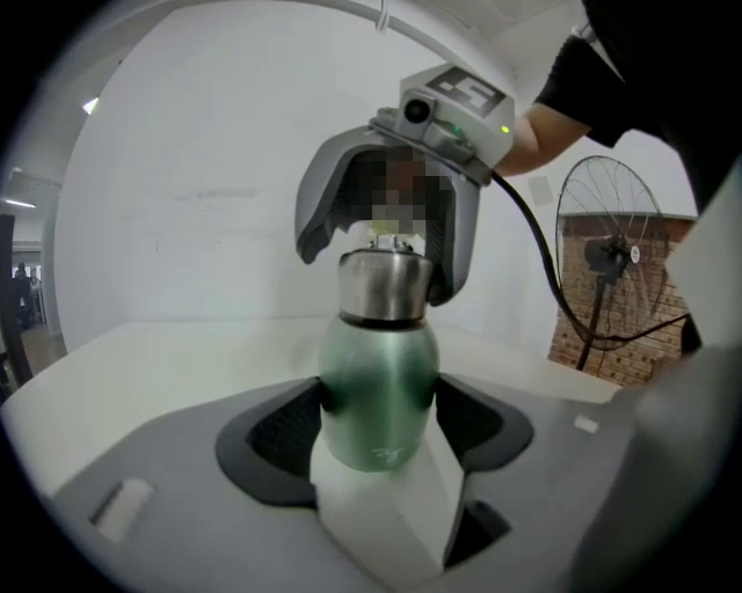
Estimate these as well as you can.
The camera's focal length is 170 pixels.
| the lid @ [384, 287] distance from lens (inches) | 3.4 |
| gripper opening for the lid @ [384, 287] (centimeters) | 5.0 |
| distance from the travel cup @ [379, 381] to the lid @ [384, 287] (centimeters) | 5.0 |
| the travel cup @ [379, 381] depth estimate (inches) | 3.4 |
